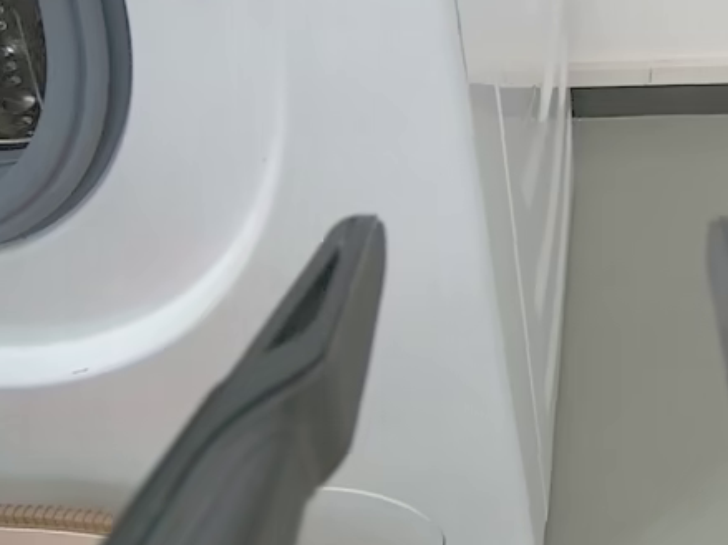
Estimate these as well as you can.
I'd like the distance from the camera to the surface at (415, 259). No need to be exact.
14 in, roughly.
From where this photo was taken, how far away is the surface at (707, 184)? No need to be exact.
Close to 33 in.
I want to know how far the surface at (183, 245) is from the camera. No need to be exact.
About 16 in.
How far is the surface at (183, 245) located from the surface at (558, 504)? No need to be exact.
Around 14 in, point to point.
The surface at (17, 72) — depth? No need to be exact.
Looks like 29 in.
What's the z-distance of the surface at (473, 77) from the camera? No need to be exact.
Its depth is about 12 in.
